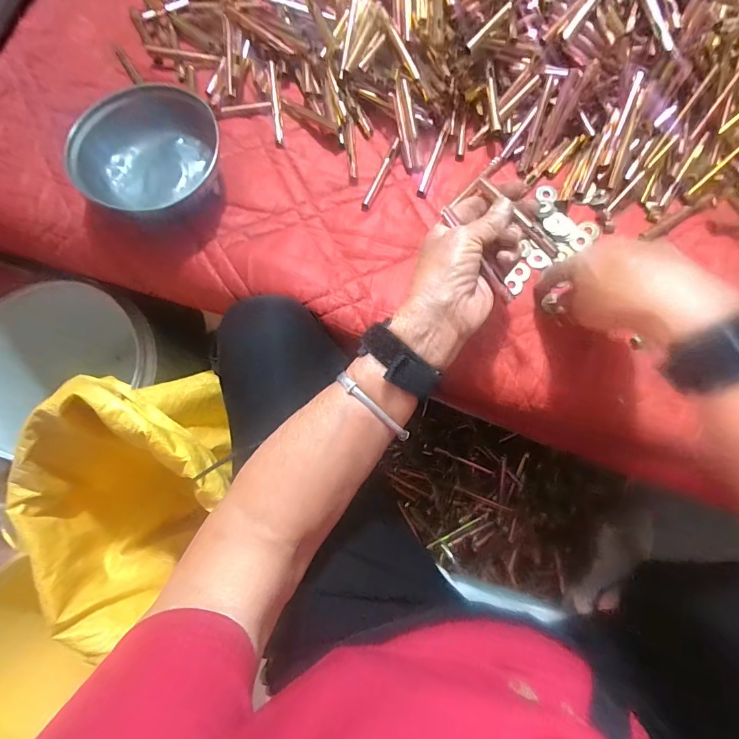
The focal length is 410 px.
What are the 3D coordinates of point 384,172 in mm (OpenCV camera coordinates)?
(16, -212, 435)

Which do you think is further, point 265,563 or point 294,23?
point 294,23

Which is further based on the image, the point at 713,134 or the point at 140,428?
the point at 713,134

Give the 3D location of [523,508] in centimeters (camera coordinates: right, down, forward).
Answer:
(25.4, 22.9, 67.0)

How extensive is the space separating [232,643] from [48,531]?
376 mm

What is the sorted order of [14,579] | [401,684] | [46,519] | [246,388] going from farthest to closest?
[14,579] > [46,519] > [246,388] > [401,684]

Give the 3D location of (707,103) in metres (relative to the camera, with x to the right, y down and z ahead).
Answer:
(0.341, -0.269, 0.410)

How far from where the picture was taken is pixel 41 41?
0.494 meters

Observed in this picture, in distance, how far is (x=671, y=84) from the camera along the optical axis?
40.3 cm

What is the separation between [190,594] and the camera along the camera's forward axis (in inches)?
9.48

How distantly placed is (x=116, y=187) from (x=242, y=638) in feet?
1.406

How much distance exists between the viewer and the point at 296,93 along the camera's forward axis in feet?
1.498

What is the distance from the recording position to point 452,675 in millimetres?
288

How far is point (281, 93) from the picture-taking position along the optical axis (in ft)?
1.478

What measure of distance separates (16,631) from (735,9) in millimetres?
1069

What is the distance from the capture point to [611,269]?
28.2 centimetres

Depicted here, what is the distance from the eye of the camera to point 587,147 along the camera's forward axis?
432 mm

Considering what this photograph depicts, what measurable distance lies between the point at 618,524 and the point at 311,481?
2.210 feet

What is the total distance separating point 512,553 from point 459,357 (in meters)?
0.432

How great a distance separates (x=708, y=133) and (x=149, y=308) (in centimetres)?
71.2

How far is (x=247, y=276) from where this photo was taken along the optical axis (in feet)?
1.314

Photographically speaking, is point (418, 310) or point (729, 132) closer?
point (418, 310)

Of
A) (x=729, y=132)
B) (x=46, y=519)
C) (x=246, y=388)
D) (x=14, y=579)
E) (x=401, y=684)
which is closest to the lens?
(x=401, y=684)
